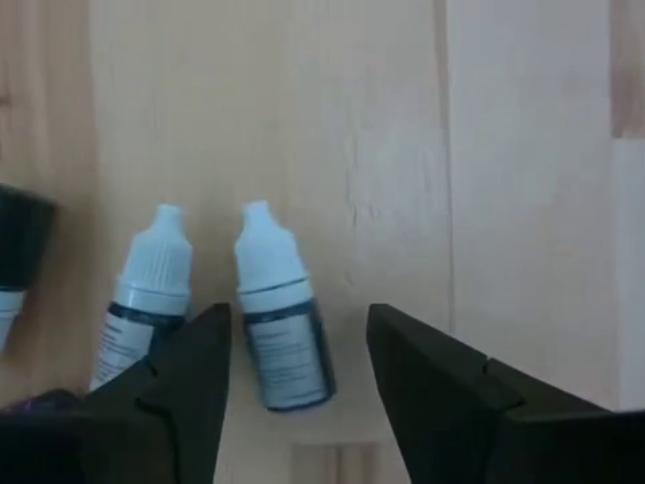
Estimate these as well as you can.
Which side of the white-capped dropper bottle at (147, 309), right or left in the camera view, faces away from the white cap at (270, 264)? left
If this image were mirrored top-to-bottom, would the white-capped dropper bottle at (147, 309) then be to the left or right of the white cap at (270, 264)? left
